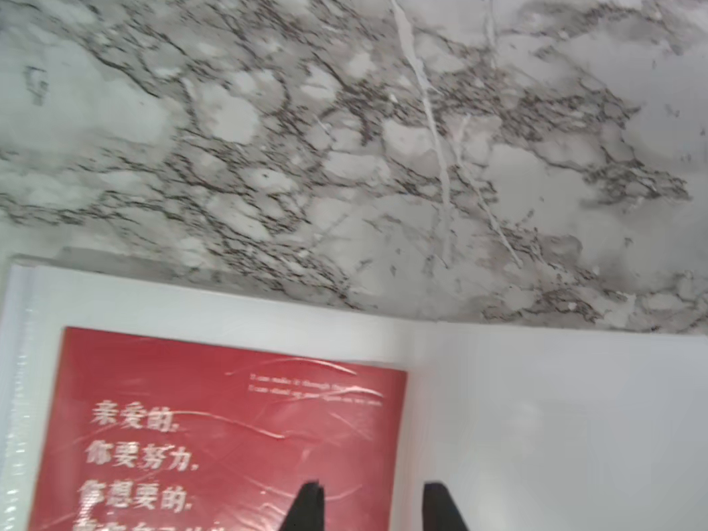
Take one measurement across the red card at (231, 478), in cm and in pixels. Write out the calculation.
True span ≈ 13.9 cm
Edges: (43, 455), (390, 499)
Apparent span = √((390 − 43)² + (499 − 455)²) = 350 px
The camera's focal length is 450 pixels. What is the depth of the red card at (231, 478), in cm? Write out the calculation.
Depth = focal length × true span ÷ apparent span = 450 × 13.9 ÷ 350 = 17.9 cm
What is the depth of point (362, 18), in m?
0.221
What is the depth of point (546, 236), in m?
0.230
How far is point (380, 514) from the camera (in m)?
0.193
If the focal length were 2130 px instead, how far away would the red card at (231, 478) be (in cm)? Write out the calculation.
Depth = focal length × true span ÷ apparent span = 2130 × 13.9 ÷ 350 = 84.6 cm
